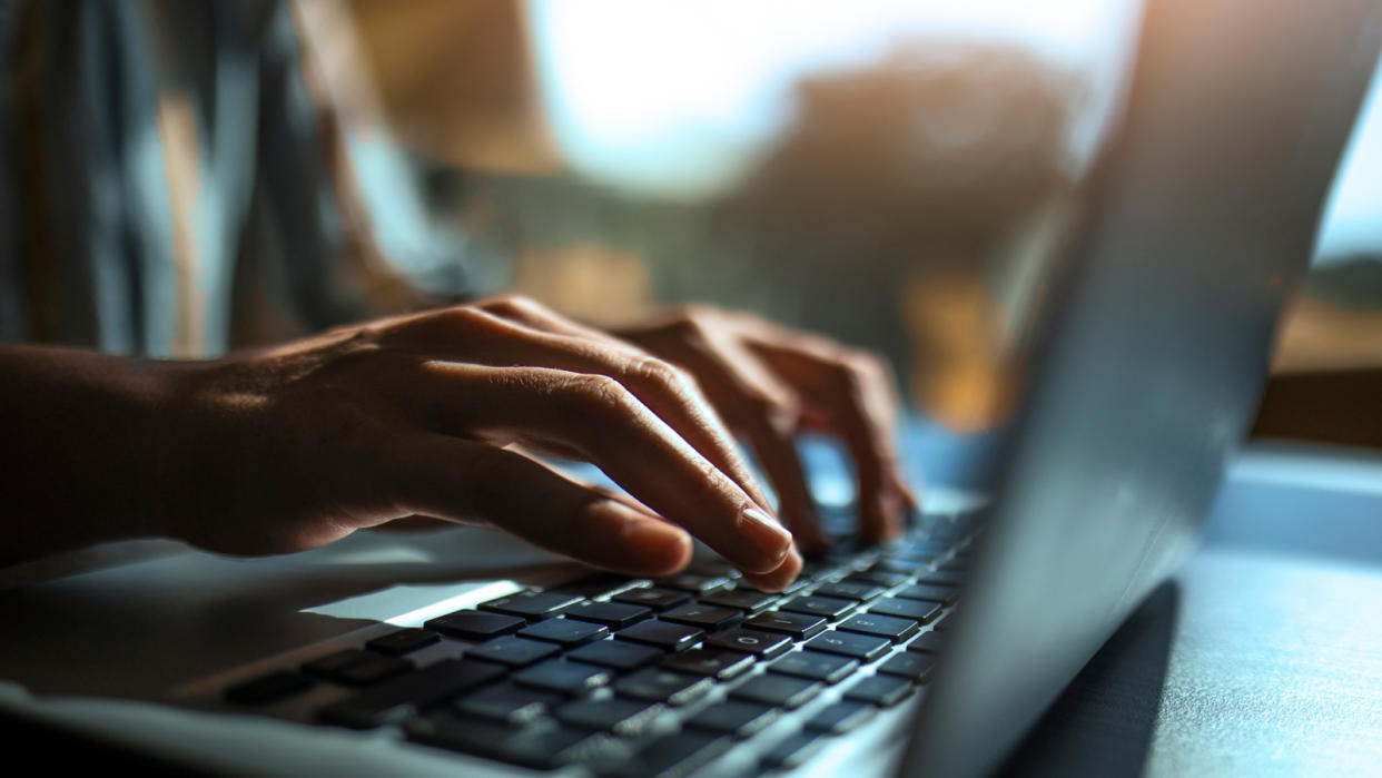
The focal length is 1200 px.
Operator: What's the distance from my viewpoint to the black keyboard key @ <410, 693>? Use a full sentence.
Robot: In this image, the depth of the black keyboard key @ <410, 693> is roughly 248 mm.
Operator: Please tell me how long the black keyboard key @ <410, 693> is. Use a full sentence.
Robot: The object referred to as the black keyboard key @ <410, 693> is roughly 38 mm long.
